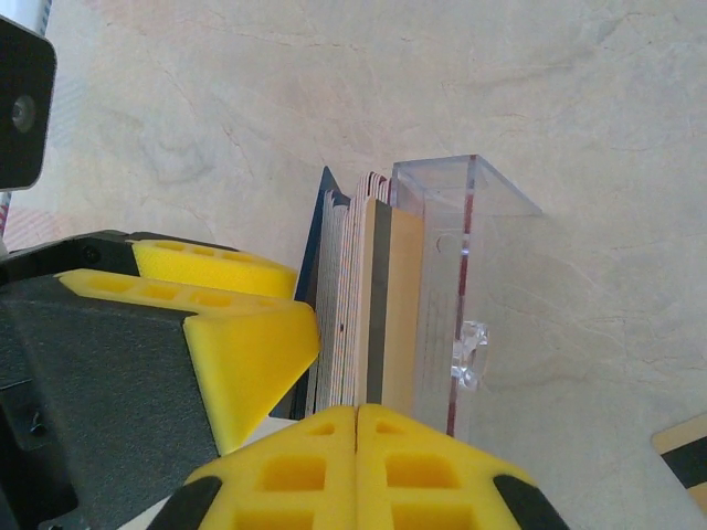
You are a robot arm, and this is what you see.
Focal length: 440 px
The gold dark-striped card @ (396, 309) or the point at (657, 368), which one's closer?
The gold dark-striped card @ (396, 309).
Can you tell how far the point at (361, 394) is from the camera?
Around 10 cm.
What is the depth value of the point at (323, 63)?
Around 25 cm.
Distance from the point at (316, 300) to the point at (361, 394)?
Around 4 cm.
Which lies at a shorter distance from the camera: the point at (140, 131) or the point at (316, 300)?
The point at (316, 300).
